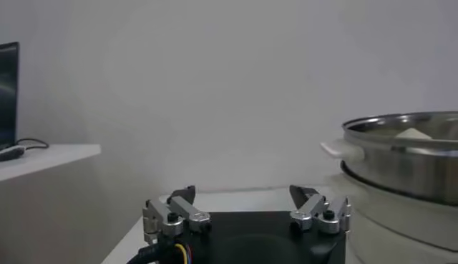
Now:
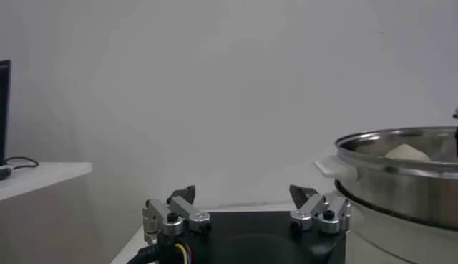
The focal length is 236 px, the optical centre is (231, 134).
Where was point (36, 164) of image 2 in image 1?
[47, 146]
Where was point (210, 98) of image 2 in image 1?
[216, 82]
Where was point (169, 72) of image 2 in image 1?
[175, 55]
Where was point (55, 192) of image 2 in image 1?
[64, 174]
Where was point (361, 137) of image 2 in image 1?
[368, 121]
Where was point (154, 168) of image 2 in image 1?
[161, 152]
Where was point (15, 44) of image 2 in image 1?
[21, 27]
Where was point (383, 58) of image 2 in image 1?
[393, 42]
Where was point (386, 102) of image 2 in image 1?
[394, 87]
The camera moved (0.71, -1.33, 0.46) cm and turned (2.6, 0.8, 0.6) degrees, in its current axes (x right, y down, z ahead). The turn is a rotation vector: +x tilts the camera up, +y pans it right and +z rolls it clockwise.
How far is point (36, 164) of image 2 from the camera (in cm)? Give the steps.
Match in image 1: (47, 146)
Lens distortion: small
Without the rotation = (47, 146) rotated by (-2.6, -0.8, -0.6) degrees = (41, 159)
Disparity in x = 41 − 36 = 5 px, too small to triangulate
Depth ≈ 51.9 cm
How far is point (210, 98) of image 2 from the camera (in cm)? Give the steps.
Match in image 1: (216, 82)
Lens distortion: small
Without the rotation = (216, 82) rotated by (-2.6, -0.8, -0.6) degrees = (212, 93)
Disparity in y = 93 − 98 = -5 px, too small to triangulate
Depth ≈ 67.3 cm
